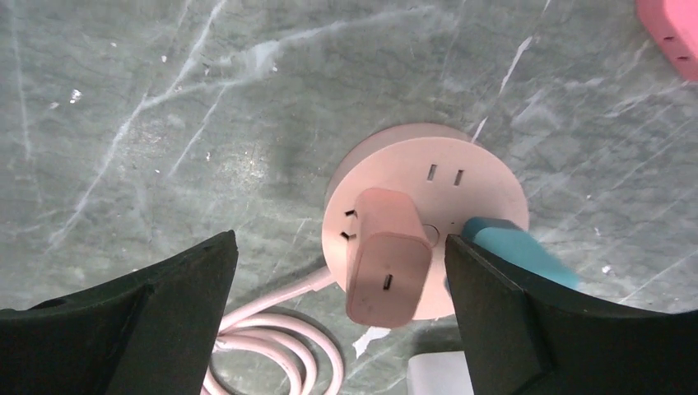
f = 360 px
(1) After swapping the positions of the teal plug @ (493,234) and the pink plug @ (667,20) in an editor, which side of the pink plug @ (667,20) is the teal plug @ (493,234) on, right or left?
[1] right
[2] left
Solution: 1
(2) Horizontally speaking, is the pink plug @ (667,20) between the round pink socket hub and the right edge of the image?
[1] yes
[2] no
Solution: 1
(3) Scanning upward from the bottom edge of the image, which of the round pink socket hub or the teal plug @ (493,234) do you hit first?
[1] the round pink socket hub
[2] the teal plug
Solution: 2
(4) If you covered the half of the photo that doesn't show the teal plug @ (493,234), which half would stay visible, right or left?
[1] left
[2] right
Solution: 2
